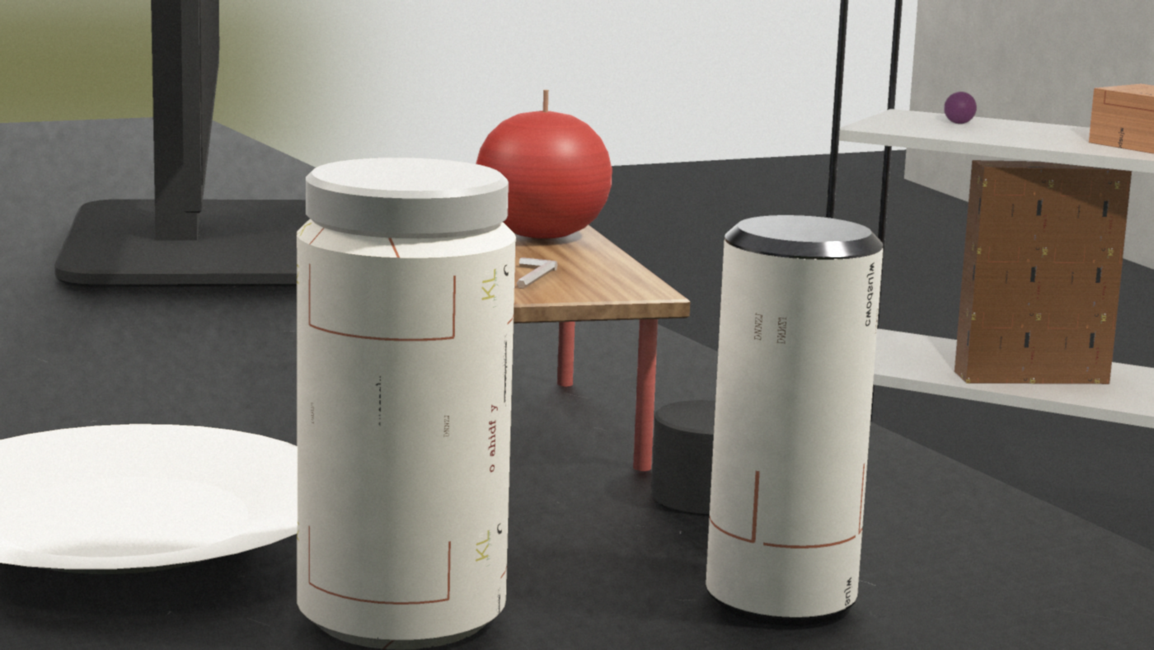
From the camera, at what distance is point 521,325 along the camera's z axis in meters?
1.06

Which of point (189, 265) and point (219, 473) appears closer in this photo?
point (219, 473)

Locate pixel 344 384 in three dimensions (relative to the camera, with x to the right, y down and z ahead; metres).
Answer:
(-0.073, 0.019, 0.617)

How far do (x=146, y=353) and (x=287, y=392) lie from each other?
100mm

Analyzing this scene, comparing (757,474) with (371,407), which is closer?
(371,407)

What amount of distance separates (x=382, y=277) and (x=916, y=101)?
17.918 ft

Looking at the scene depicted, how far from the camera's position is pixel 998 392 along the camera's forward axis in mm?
2491

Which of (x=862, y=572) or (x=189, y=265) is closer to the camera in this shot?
(x=862, y=572)

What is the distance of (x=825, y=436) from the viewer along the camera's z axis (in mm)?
652

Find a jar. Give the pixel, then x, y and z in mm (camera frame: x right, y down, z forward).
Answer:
(404,400), at (-54, 24, 614)

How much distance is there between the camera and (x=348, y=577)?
2.072ft

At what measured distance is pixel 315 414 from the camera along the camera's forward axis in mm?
627

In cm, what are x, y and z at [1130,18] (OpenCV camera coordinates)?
(137.6, -76.1, 487.6)

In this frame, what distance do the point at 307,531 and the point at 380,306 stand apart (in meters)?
0.09

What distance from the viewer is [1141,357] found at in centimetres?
399.2

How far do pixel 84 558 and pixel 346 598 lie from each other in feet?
0.35

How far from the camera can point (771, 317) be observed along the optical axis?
0.64m

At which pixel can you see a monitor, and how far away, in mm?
(175,236), 1197 mm

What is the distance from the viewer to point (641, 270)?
852 millimetres
